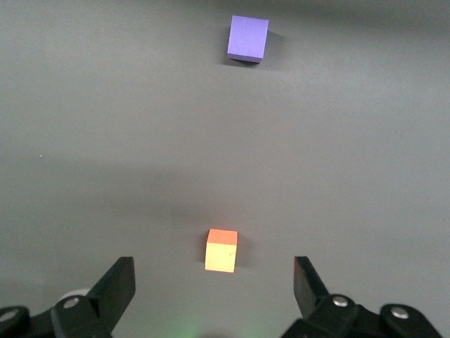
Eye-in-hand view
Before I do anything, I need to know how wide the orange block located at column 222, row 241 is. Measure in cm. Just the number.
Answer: 5.8
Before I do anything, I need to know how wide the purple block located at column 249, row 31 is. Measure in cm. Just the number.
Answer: 6.1
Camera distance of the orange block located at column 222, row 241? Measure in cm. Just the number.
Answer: 56.0
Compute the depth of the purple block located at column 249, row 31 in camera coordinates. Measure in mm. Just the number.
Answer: 450
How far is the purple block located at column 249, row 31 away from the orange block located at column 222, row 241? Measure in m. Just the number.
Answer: 0.395
